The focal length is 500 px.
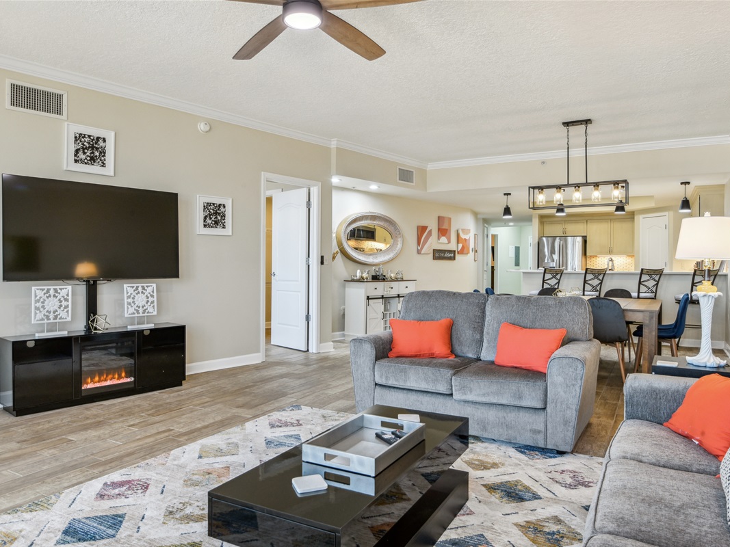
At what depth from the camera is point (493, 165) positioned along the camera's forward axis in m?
7.55

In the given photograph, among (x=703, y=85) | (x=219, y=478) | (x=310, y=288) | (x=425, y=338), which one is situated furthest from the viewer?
(x=310, y=288)

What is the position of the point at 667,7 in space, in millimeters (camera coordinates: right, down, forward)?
(1889, -1660, 3119)

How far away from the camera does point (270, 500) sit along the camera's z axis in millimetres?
1541

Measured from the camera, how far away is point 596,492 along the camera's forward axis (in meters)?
1.60

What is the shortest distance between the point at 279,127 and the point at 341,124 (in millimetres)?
722

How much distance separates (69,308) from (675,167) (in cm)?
691

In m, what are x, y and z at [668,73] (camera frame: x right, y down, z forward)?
(2.53, -1.67, 4.16)

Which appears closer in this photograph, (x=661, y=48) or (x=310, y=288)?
(x=661, y=48)

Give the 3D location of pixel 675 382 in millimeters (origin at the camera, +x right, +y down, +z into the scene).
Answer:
(1393, 489, 2240)

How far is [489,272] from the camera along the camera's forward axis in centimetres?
1299

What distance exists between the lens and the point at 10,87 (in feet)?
13.0

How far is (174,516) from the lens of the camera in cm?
222

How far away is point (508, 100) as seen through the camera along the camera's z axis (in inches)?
193

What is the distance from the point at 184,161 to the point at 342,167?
86.8 inches

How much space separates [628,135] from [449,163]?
8.58ft

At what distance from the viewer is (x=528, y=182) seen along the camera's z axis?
726 cm

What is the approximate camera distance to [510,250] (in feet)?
45.6

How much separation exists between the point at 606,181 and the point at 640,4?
365 centimetres

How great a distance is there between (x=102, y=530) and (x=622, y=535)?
1.97 meters

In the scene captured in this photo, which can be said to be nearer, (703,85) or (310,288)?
(703,85)

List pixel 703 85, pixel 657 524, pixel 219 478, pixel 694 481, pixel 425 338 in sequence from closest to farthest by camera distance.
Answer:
pixel 657 524, pixel 694 481, pixel 219 478, pixel 425 338, pixel 703 85

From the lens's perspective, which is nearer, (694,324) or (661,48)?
(661,48)
